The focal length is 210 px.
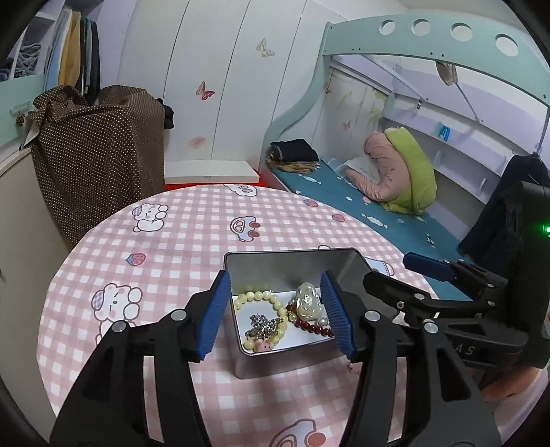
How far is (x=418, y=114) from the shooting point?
1.37m

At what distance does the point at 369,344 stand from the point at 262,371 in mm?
112

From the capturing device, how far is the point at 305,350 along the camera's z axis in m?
0.12

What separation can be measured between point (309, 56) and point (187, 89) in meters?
0.90

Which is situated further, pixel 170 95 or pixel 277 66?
pixel 277 66

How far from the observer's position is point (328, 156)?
177.7 cm

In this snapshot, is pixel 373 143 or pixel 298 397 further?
pixel 373 143

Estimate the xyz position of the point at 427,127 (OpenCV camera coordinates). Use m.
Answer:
(1.296, -0.799, 1.313)

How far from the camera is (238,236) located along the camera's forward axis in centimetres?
30.3

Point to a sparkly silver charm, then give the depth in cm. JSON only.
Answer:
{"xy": [265, 325], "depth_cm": 19.2}

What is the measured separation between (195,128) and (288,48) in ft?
2.85

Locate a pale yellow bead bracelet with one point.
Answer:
(256, 296)

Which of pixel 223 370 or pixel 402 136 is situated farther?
pixel 402 136

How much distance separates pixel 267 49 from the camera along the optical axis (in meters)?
1.08

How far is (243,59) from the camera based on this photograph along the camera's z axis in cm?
108.0

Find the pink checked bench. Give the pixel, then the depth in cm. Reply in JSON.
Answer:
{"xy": [193, 234], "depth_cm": 28.5}

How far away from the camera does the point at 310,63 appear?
4.030ft

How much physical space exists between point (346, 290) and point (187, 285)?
0.18 metres

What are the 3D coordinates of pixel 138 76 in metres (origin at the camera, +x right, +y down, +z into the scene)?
(-0.846, -0.898, 0.866)

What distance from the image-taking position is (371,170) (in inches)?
54.35
